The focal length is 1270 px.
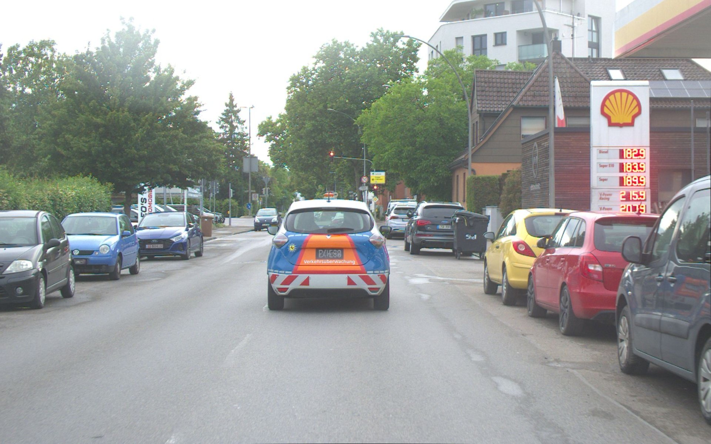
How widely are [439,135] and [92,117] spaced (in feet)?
87.4

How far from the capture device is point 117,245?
27.0 metres

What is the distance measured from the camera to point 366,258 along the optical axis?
1683 cm

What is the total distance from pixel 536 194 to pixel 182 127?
15.0m

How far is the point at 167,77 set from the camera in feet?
167

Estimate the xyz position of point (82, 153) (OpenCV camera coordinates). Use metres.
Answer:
(-10.69, -2.50, 50.05)

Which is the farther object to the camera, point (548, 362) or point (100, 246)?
point (100, 246)

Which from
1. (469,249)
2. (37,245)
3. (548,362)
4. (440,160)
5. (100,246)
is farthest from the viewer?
(440,160)

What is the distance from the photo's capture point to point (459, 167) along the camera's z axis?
7061 cm

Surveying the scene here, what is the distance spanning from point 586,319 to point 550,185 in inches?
1140

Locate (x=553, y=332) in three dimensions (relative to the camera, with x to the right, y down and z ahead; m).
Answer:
(2.41, 1.37, 15.21)

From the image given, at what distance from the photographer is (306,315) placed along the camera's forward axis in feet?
55.8

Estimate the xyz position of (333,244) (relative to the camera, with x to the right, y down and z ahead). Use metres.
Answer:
(-0.27, 0.36, 16.87)

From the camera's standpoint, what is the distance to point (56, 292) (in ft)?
64.1

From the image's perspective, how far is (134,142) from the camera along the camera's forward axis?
1977 inches

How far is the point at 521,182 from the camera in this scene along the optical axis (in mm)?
55309

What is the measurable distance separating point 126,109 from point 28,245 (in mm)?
30058

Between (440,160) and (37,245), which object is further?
(440,160)

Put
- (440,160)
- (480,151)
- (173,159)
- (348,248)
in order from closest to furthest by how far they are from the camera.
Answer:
(348,248)
(173,159)
(480,151)
(440,160)

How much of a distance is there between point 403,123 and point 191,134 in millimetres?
23170

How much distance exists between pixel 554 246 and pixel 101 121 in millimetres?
36223

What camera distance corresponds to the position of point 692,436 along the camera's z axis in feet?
27.5

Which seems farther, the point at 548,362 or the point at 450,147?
the point at 450,147
